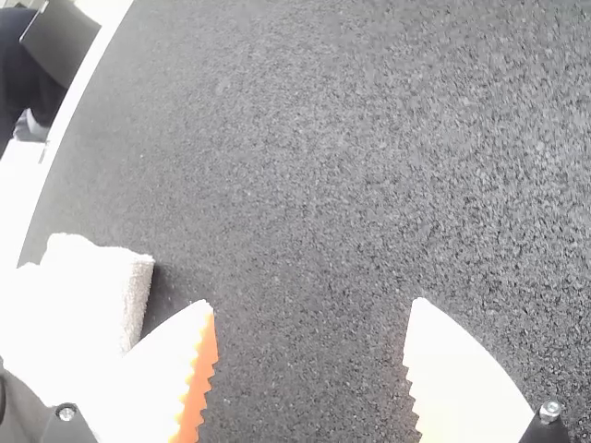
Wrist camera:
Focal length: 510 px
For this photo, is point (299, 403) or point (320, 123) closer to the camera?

Point (299, 403).

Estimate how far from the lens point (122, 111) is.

47.3 centimetres.

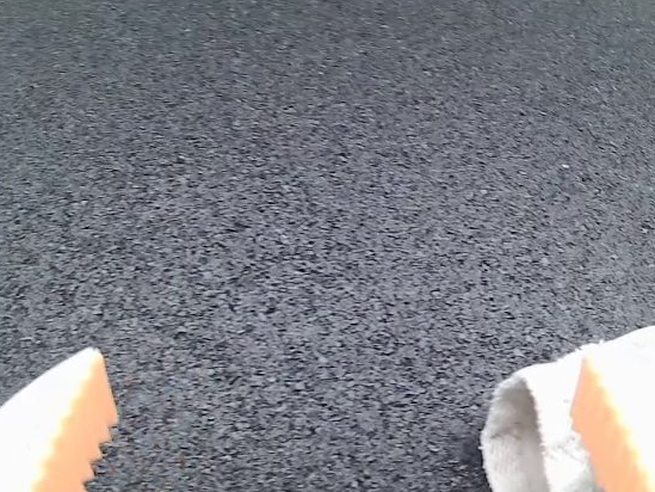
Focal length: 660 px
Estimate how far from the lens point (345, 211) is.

22.6 centimetres.

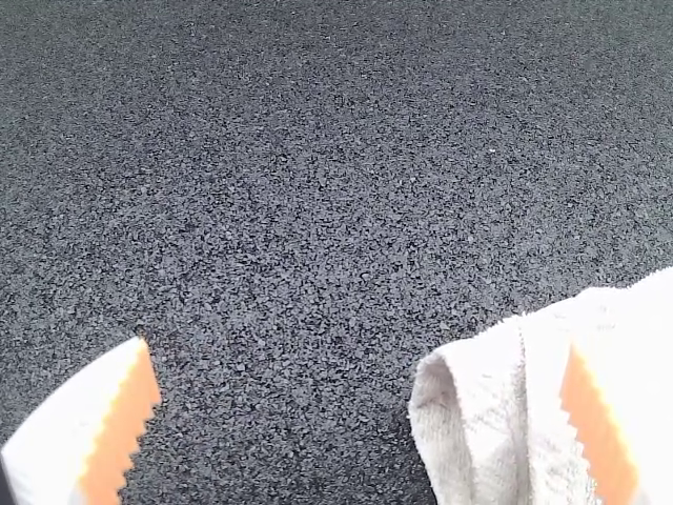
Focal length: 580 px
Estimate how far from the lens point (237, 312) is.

19.5 centimetres.

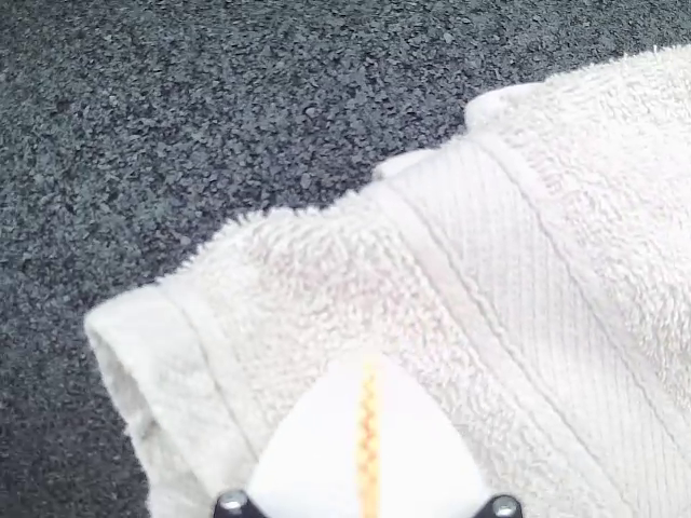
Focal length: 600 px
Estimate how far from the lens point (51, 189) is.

12.9 centimetres.

